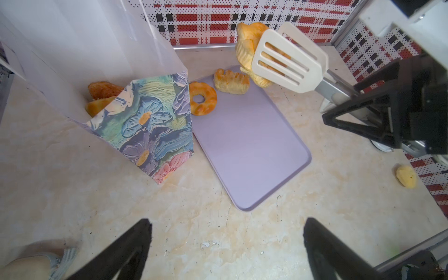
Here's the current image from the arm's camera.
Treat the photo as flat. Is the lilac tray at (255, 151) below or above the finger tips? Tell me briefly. The lilac tray at (255, 151) appears above the finger tips in the photo.
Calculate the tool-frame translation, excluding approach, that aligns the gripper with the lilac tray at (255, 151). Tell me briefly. You'd move 8.4 cm right and 13.9 cm down.
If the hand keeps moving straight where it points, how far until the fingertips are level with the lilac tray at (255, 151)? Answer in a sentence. The forward offset of the lilac tray at (255, 151) from the gripper's fingertips along the gripper's pointing direction is 31.6 cm.
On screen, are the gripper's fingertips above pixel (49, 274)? Yes.
